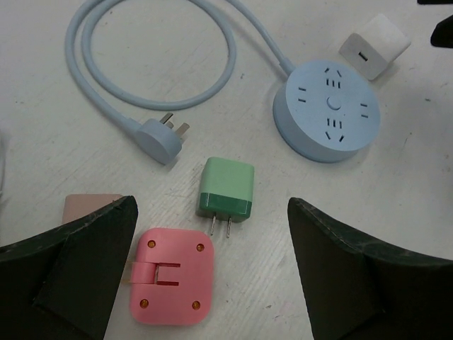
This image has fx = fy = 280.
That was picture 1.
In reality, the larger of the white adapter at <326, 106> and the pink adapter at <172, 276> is the white adapter.
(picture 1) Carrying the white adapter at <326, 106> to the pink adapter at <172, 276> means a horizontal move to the left in the frame.
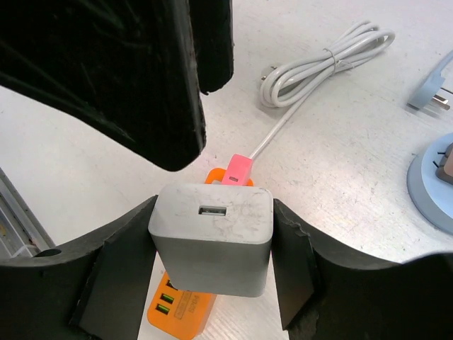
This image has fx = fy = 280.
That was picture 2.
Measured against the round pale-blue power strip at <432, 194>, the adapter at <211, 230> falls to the left in the image.
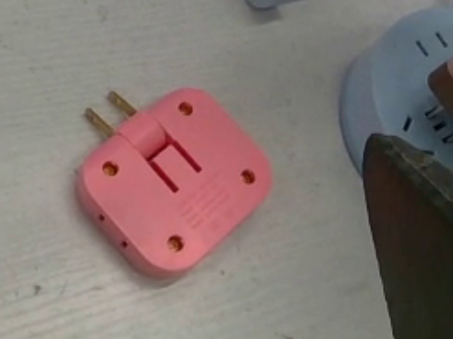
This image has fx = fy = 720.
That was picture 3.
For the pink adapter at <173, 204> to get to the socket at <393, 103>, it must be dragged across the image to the right.
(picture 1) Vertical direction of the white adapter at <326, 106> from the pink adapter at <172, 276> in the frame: up
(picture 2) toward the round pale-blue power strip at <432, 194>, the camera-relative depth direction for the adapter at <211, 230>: farther
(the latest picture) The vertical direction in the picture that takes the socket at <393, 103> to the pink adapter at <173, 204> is down.
